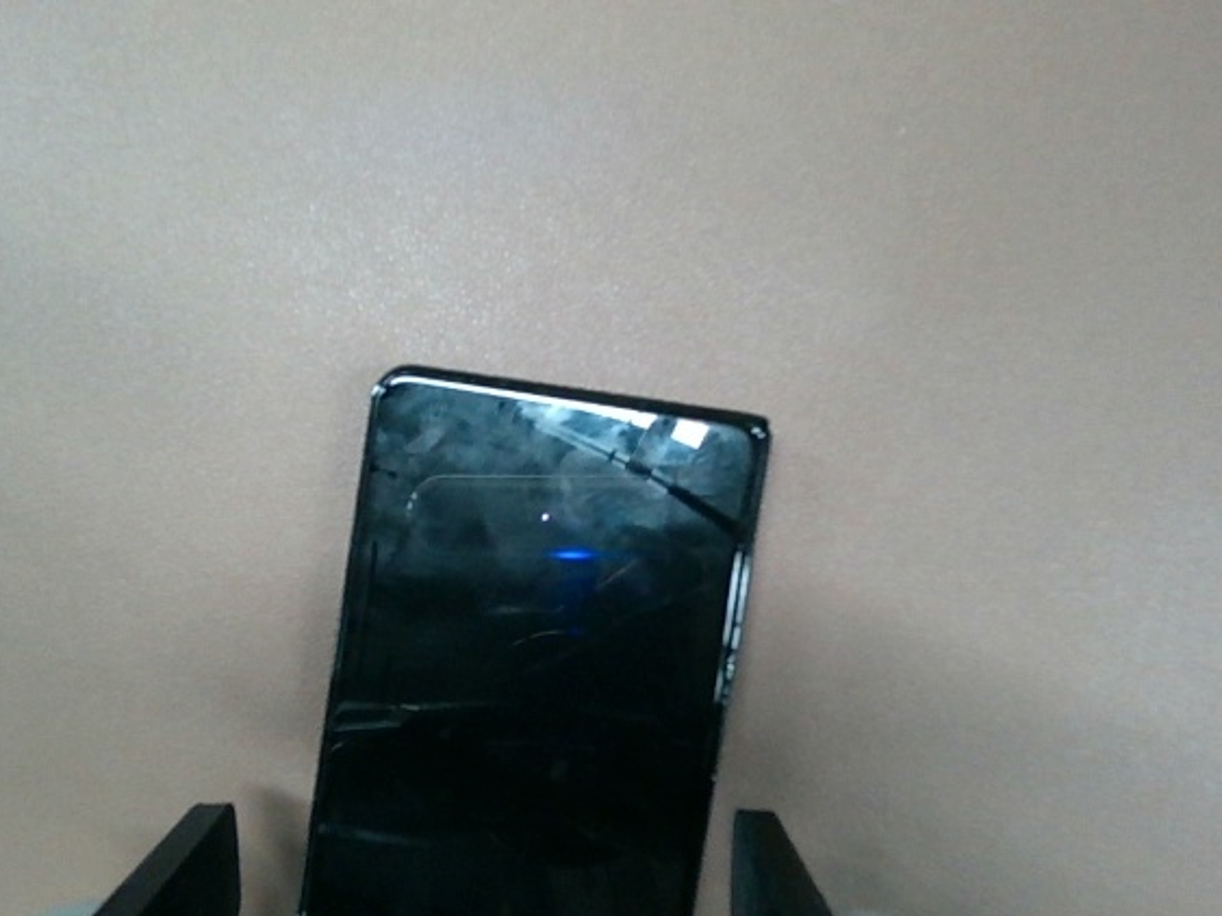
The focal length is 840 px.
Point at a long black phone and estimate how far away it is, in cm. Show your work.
Location: (532, 739)
Endpoints: (329, 700), (718, 757)
Apparent span = sqrt((718 - 329)^2 + (757 - 700)^2) = 393 px
True span: about 7.1 cm
Distance from the camera = focal length * true span / apparent span = 840 * 7.1 / 393 = 15.2 cm
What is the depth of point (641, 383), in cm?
15.7
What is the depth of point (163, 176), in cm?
16.0
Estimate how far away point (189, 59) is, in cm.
15.9
